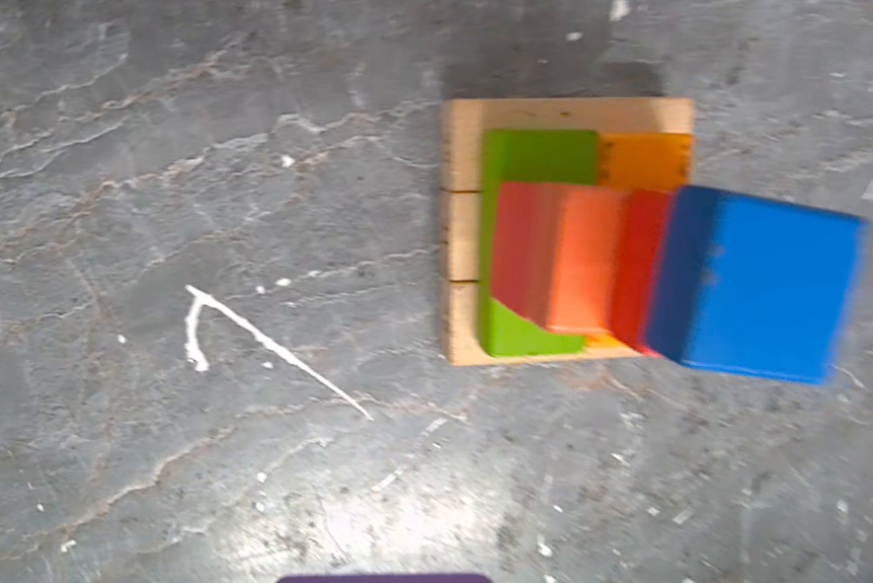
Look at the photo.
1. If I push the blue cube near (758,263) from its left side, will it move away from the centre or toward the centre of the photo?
away from the centre
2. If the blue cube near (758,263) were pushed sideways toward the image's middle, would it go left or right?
left
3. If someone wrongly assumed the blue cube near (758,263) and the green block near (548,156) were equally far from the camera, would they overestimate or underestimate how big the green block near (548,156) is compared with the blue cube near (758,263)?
underestimate
